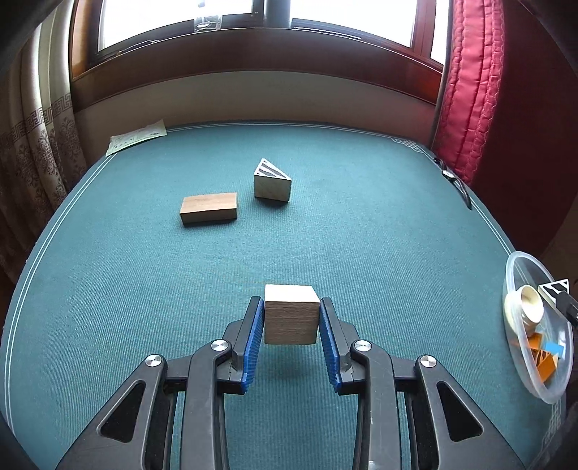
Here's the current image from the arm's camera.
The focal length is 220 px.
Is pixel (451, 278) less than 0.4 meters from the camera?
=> yes
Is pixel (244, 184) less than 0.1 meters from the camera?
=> no
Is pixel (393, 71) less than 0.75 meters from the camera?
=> yes
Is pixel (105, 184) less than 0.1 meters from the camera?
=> no
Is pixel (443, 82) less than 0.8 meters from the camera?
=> yes
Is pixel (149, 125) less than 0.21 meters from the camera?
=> no
